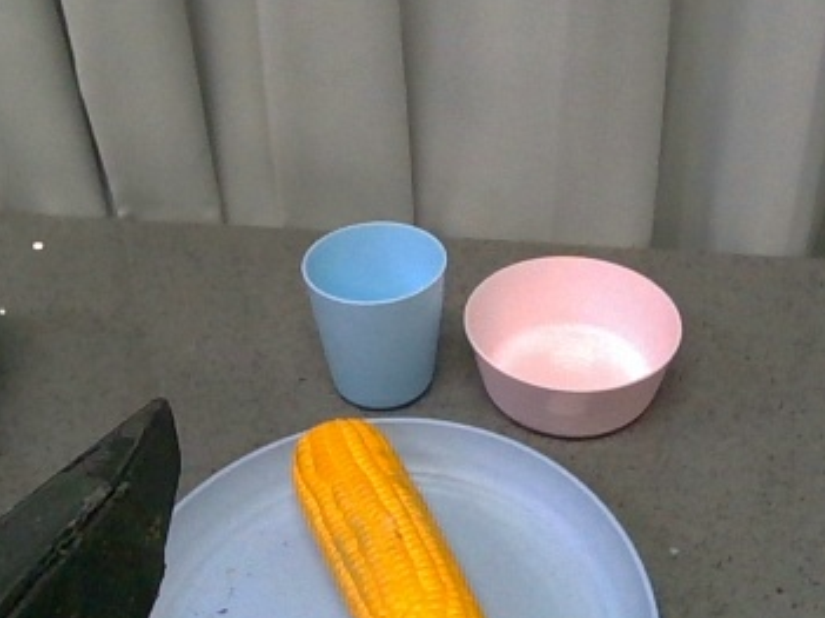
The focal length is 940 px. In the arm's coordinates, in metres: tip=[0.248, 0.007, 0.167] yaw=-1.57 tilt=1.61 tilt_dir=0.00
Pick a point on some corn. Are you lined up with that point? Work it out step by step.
Corn: at (414, 612)
Going straight down, the gripper lands: below the picture
Offset right in the picture ≈ -0.035 m
Offset up in the picture ≈ 0.166 m
Picture right, in the arm's axes = (cos(yaw), sin(yaw)) = (cos(-1.57), sin(-1.57)) = (0.001, -1.000)
Picture up, in the arm's axes = (-sin(yaw), cos(yaw)) = (1.000, 0.001)
Move = offset right · picture right + offset up · picture up = -0.035 · (0.001, -1.000) + 0.166 · (1.000, 0.001) = (0.166, 0.035) m
Goal = tip + move = (0.248, 0.007) + (0.166, 0.035) = (0.414, 0.042) m
Distance to move = √(0.166² + 0.035²) = 0.170 m
Lined up (within 0.02 m)? 0.170 ≥ 0.02, so no
